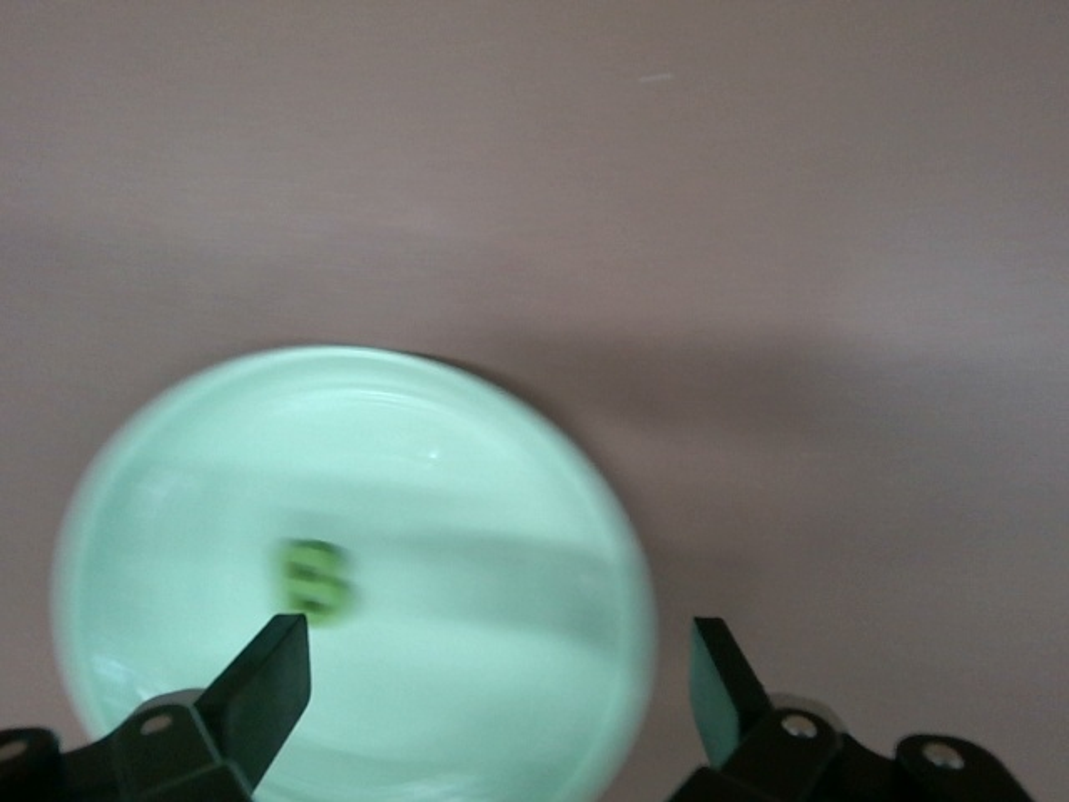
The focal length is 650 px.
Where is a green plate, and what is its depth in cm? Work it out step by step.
Pixel: (369, 492)
Edges: (55, 574), (645, 574)
Size in the image = 645 − 55 = 590 px
Real size ≈ 20.6 cm
Depth = focal length × real size / size in the image = 650 × 20.6 / 590 = 22.7 cm
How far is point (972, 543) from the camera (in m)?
0.240
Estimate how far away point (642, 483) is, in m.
0.238
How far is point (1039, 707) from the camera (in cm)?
25.0
